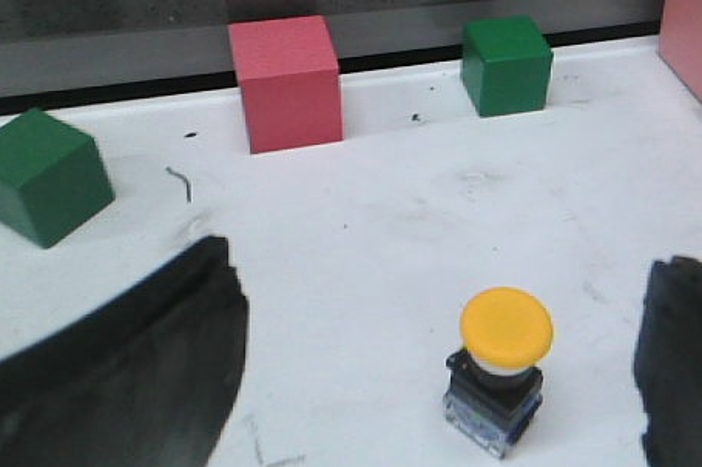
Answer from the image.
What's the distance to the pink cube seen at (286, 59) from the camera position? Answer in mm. Close to 454 mm.
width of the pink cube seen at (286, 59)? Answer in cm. Around 5.6 cm across.
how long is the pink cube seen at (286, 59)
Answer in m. Around 0.081 m, longest side.
